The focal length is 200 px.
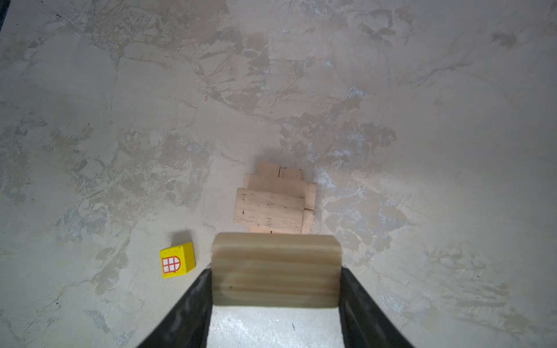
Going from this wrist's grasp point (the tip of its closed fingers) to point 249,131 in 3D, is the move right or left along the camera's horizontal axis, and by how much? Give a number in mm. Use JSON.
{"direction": "left", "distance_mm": 31}

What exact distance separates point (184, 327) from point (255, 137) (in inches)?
7.65

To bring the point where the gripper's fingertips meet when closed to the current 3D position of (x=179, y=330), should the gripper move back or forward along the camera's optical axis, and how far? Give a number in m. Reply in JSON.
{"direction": "back", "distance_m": 0.031}

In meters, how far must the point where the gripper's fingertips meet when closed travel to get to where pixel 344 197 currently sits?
0.146

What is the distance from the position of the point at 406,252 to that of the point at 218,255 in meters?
0.199

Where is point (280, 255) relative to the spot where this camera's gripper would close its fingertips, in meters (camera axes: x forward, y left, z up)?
(-0.005, -0.003, 0.015)

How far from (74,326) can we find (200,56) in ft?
1.182

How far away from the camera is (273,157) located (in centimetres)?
23.3

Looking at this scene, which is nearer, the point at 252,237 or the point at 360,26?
the point at 252,237

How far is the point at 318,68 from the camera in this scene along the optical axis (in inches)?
9.38

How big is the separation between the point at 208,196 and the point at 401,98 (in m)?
0.247

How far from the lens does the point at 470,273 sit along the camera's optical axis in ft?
0.624

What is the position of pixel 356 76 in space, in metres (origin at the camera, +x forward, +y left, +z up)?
(0.230, -0.095, 0.104)

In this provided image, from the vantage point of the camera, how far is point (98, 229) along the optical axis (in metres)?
0.257

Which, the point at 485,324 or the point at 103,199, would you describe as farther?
the point at 103,199

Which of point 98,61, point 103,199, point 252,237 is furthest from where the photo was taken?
point 98,61

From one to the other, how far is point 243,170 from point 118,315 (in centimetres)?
22.4

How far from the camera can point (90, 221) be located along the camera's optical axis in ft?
0.853

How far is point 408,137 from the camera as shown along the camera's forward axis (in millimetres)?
213

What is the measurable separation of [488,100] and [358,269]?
216 millimetres

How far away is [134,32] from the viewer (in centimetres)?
28.8

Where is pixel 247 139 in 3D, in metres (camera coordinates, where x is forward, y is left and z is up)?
(0.240, 0.034, 0.036)

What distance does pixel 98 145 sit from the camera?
0.273 meters

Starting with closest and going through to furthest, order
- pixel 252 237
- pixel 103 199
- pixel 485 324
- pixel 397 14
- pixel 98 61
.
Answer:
pixel 252 237, pixel 485 324, pixel 397 14, pixel 103 199, pixel 98 61

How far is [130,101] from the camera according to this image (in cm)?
27.3

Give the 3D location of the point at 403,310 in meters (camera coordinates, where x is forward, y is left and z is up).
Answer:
(0.195, -0.128, -0.129)

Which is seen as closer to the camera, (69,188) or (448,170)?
(448,170)
